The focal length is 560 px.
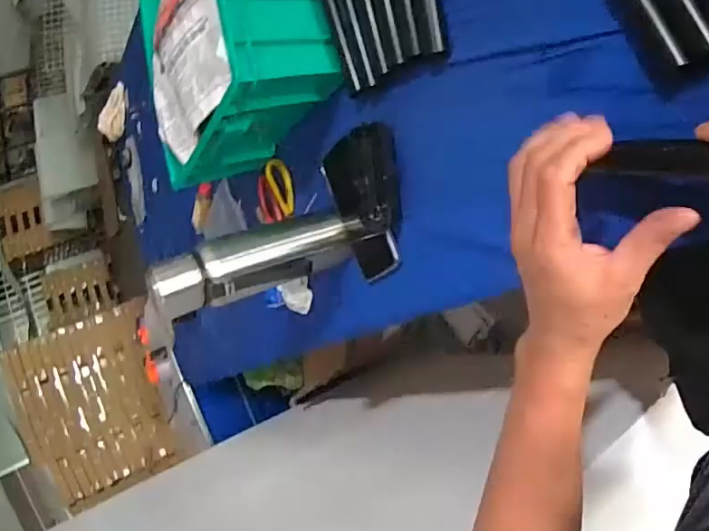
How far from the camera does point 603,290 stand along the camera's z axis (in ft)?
0.95

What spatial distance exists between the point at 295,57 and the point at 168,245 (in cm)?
97.7

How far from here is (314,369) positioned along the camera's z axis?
1.43 metres

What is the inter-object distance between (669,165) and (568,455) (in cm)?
21.6

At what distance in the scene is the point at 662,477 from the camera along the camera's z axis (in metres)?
0.68

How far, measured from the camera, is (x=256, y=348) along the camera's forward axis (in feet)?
3.28

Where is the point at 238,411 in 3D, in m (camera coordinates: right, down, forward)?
(-0.357, 0.412, 1.574)

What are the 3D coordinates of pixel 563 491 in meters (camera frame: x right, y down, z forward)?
(0.137, 0.156, 0.337)

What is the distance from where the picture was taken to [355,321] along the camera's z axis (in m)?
0.72

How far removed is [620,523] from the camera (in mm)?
644

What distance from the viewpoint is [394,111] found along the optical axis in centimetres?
55.7

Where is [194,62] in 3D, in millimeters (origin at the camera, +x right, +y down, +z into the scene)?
(-202, -234, 607)

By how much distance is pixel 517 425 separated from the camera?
1.154 feet

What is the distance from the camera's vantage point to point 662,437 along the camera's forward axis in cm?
71.8
